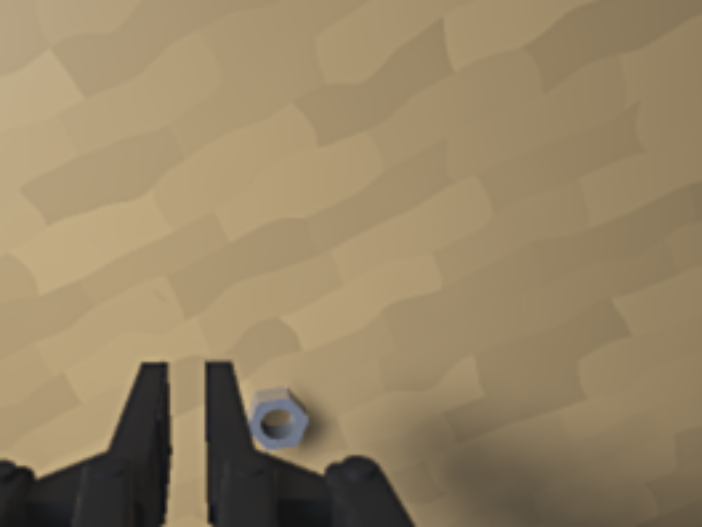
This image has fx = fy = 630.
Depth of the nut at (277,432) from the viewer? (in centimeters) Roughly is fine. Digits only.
22
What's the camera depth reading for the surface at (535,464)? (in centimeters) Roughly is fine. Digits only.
25
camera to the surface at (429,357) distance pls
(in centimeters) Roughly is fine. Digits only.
23
